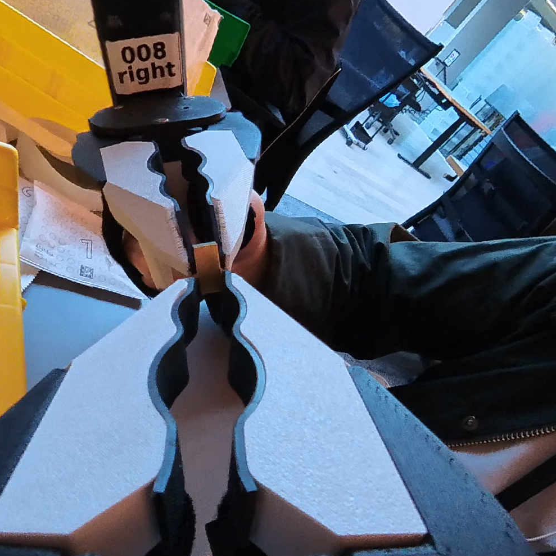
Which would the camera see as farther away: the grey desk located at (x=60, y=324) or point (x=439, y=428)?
Point (x=439, y=428) is deeper.
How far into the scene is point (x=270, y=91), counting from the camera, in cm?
103.3 cm, roughly.
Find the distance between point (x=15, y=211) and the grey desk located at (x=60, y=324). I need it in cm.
roughly 8.7 cm
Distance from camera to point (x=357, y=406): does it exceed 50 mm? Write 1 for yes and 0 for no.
1
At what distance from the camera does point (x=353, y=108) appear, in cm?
Estimated at 125.9 cm.
